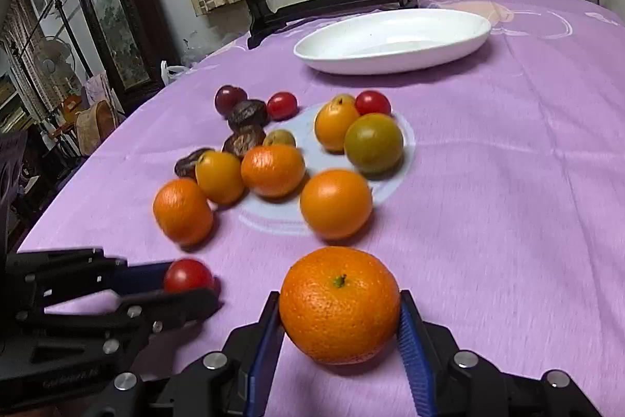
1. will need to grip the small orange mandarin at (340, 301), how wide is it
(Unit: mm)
roughly 41 millimetres
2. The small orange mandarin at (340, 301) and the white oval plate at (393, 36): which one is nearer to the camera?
The small orange mandarin sits closer.
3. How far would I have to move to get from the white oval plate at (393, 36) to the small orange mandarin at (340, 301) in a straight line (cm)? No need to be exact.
Around 42 centimetres.
